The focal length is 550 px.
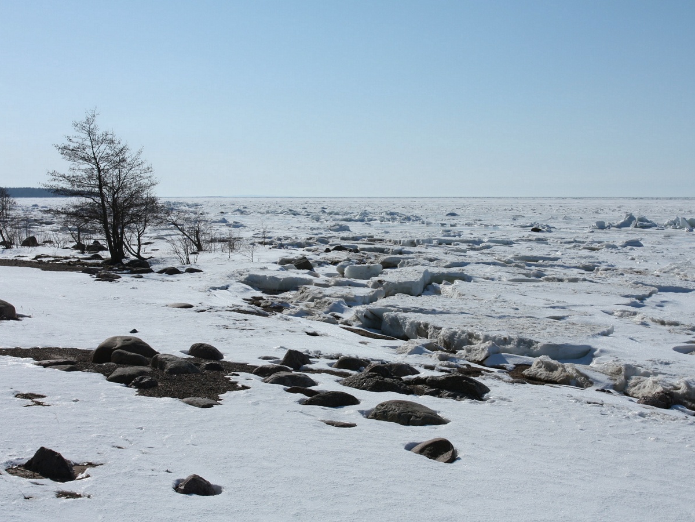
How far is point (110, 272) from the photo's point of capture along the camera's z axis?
1631 centimetres

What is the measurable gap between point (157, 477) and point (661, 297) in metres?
12.9

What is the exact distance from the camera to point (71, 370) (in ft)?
19.7

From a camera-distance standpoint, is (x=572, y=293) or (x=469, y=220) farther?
(x=469, y=220)

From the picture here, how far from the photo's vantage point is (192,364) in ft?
21.9

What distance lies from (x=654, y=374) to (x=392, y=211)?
5709 cm

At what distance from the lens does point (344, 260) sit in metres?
19.5

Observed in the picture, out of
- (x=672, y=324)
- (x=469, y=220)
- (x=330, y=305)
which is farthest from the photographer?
(x=469, y=220)

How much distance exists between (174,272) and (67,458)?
13.5 metres

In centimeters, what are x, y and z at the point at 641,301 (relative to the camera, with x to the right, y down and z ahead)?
(682, 95, 1261)

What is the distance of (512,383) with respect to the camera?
724 centimetres

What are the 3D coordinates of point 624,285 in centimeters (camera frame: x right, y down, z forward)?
(736, 65, 1444)

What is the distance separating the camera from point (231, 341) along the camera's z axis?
28.2 feet

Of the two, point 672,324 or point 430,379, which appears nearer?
point 430,379

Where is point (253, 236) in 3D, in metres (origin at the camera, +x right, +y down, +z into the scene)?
(-5.16, -1.35, 30.31)

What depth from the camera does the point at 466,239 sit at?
26.0 meters

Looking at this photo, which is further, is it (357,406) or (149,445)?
(357,406)

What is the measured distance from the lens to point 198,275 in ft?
52.9

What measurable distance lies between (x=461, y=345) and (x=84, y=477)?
6.96 meters

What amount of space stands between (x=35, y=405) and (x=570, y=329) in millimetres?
8369

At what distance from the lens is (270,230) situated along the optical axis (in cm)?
3471

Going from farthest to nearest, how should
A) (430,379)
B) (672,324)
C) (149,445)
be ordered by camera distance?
(672,324)
(430,379)
(149,445)

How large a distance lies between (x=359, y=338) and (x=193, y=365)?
3.89m
